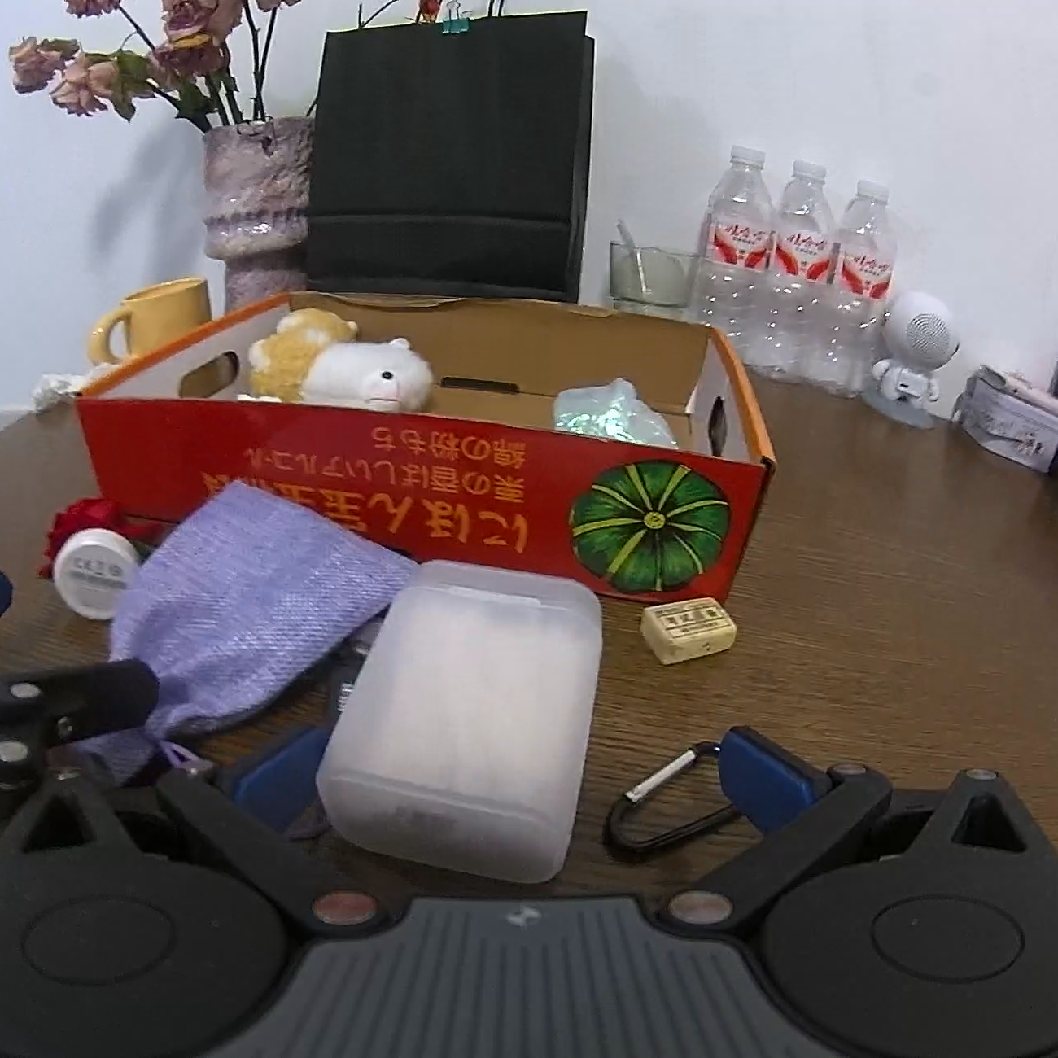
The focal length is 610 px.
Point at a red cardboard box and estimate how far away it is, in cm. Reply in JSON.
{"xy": [476, 479], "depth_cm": 22.4}
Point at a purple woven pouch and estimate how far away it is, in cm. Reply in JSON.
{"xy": [255, 585], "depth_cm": 19.7}
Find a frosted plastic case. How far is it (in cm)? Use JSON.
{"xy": [458, 744], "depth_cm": 13.8}
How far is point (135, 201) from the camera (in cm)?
58.1
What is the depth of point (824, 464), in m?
0.387
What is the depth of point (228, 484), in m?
0.237
